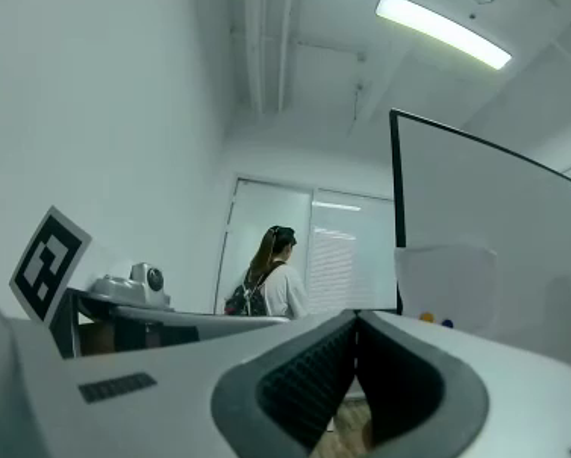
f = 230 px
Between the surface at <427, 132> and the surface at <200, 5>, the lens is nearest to the surface at <427, 132>.
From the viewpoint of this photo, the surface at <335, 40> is 6 feet away.
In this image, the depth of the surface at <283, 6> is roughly 5 feet.
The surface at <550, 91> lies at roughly 4 feet from the camera.
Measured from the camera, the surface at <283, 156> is 9 feet away.
